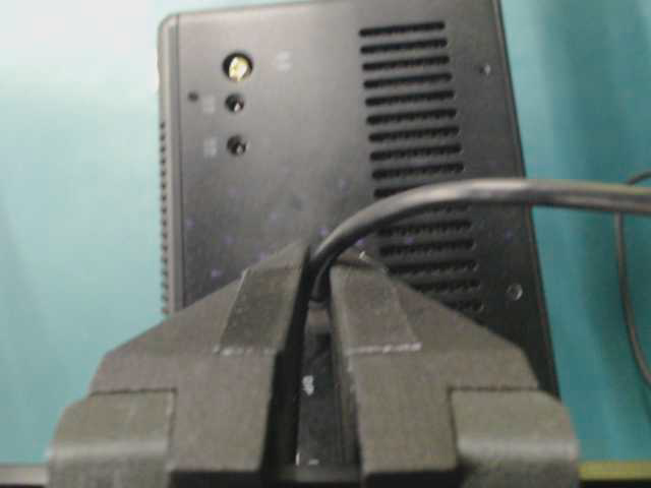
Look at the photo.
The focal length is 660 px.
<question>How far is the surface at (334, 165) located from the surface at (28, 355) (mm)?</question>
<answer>260 millimetres</answer>
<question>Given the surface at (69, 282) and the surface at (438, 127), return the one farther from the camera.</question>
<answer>the surface at (69, 282)</answer>
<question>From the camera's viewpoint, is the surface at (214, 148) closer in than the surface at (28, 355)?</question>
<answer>yes</answer>
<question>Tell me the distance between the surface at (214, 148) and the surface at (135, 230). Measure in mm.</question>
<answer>196 millimetres</answer>
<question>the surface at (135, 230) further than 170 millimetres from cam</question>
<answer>yes</answer>
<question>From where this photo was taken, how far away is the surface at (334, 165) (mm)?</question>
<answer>207 millimetres</answer>
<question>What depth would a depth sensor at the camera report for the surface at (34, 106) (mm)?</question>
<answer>406 millimetres</answer>
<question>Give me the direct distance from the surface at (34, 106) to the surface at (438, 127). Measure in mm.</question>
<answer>295 millimetres</answer>
